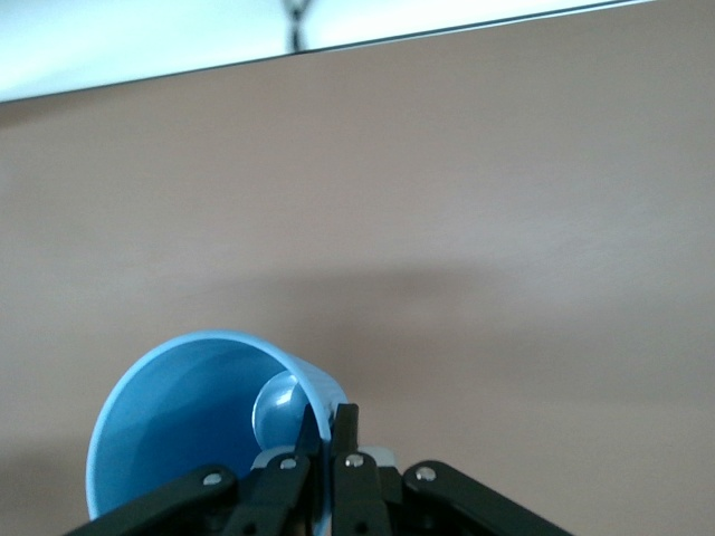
What distance separates pixel (465,439) from the camera? Use millimeters.
381
the depth at pixel (68,206)? Use millimeters.
484
Where along the depth axis is pixel (112,274), counting from the camera? Use millimeters.
470
depth of pixel (11,376)
Use millimeters.
502
Give the 3D distance separating pixel (465,439) and pixel (11,376). Use millimeters.
516
camera to pixel (506,106) distance pls
Use millimeters.
374
